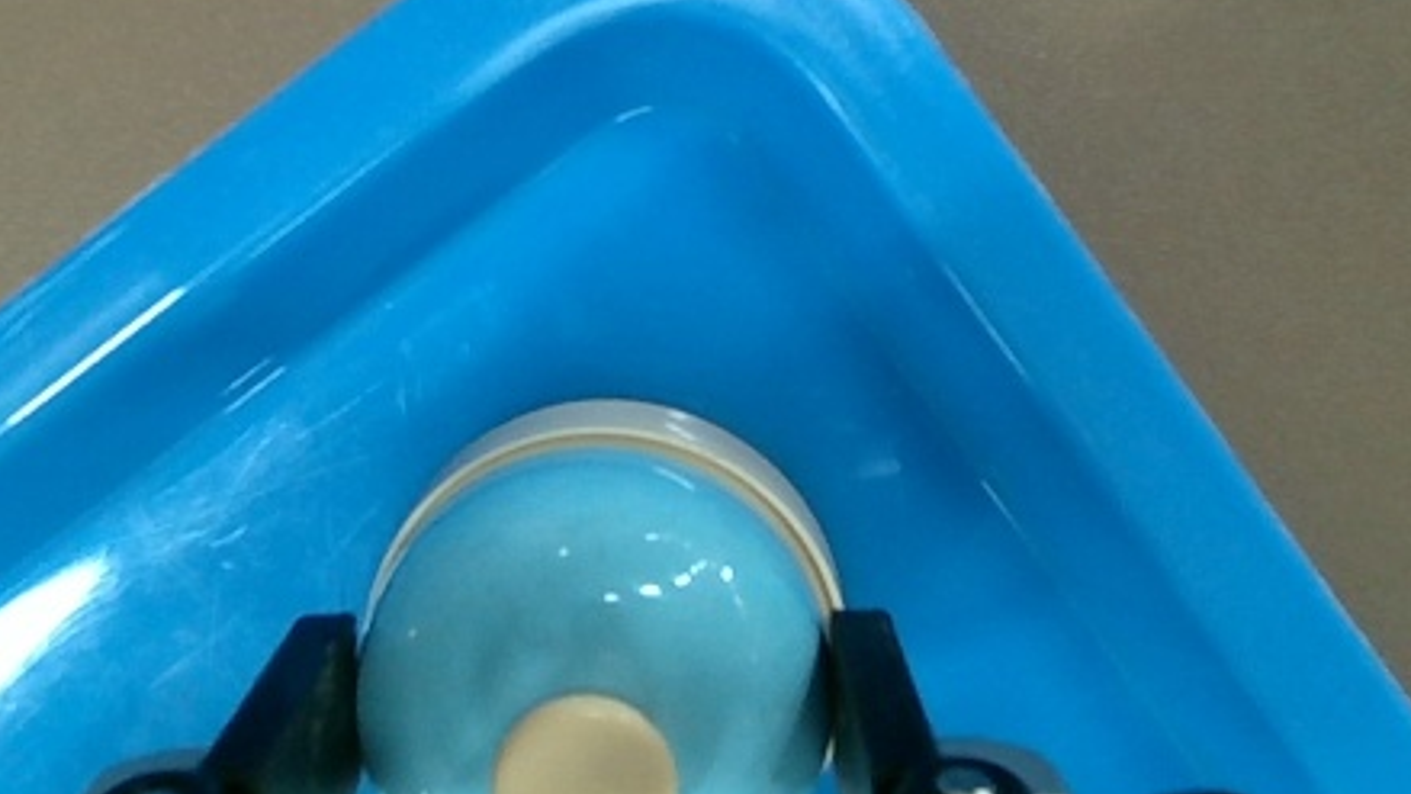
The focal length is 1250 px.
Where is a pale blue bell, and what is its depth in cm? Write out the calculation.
Pixel: (596, 676)
Edges: (363, 653), (821, 685)
Span in pixels = sqrt((821 - 363)**2 + (685 - 653)**2) = 459 px
Actual span ~ 5.4 cm
Depth = focal length * actual span / span in pixels = 1250 * 5.4 / 459 = 14.7 cm
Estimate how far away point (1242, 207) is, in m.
0.170
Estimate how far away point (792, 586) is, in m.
0.147
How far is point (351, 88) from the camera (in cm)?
13.6
